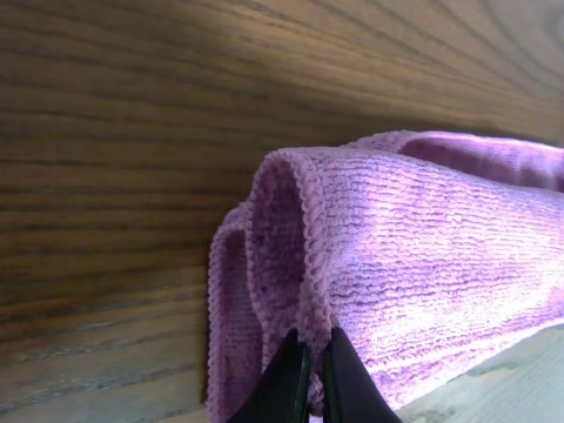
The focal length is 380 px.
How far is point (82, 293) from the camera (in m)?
0.100
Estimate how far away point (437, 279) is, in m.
0.130
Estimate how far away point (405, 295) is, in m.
0.120
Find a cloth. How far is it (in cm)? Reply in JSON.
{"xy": [416, 239], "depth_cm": 12.0}
